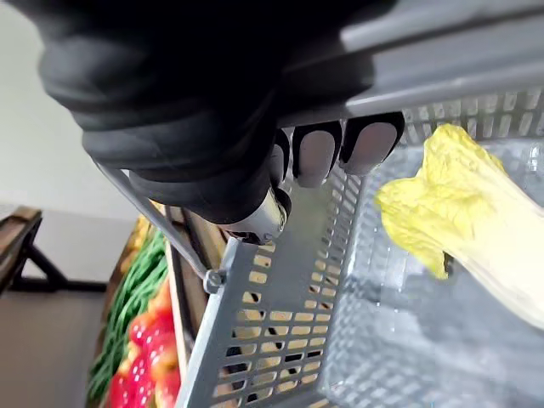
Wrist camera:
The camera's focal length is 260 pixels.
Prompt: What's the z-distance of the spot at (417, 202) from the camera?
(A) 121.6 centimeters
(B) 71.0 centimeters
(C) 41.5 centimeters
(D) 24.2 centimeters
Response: (D) 24.2 centimeters

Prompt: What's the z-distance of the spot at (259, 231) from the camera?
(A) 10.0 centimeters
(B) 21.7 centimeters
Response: (A) 10.0 centimeters

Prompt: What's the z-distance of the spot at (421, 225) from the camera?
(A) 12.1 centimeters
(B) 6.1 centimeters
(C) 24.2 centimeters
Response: (C) 24.2 centimeters

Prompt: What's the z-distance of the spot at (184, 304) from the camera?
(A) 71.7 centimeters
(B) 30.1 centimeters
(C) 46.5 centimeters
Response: (C) 46.5 centimeters

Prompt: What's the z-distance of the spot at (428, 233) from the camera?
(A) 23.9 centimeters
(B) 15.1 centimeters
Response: (A) 23.9 centimeters

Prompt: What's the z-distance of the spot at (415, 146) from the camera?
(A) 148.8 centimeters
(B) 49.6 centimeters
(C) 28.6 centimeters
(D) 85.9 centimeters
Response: (C) 28.6 centimeters

